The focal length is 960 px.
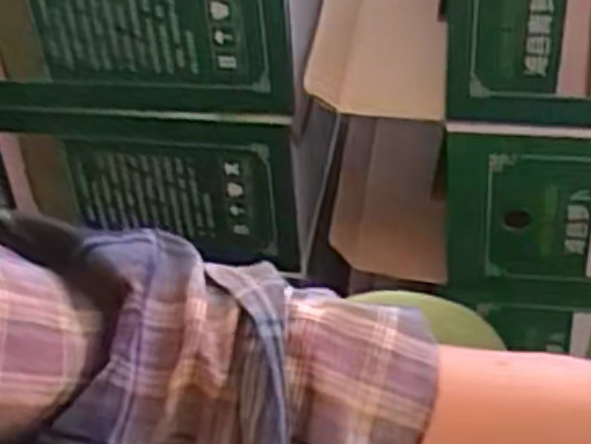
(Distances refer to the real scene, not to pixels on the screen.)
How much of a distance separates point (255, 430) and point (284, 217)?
0.321 m

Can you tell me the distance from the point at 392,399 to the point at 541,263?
0.990 feet

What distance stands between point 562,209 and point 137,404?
34.7 centimetres

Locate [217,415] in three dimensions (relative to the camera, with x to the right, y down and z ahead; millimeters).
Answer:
(-29, 72, 369)

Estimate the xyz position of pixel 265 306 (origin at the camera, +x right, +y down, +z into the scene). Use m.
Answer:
(-0.011, 0.032, 0.376)

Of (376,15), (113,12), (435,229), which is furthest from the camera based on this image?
(376,15)

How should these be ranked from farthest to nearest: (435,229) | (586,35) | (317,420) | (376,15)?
(376,15) > (435,229) > (586,35) > (317,420)

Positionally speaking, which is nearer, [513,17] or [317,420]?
[317,420]

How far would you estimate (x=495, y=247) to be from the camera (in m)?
0.645

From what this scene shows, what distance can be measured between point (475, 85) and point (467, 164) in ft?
0.195

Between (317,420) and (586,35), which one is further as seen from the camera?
(586,35)

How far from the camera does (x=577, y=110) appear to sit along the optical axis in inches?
22.00

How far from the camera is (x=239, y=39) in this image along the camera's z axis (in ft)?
1.914

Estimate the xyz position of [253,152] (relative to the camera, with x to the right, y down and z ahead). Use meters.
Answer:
(-0.027, -0.046, 0.637)

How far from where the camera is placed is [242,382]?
37.0cm

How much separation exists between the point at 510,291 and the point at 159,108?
0.273 metres

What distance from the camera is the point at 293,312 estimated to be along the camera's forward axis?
385 millimetres

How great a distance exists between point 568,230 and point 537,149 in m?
0.071

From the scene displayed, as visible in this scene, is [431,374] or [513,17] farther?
[513,17]

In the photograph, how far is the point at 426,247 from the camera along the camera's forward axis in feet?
2.152

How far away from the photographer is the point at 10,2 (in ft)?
1.923

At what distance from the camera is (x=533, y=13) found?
0.523m

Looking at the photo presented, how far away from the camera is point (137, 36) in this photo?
0.591 meters
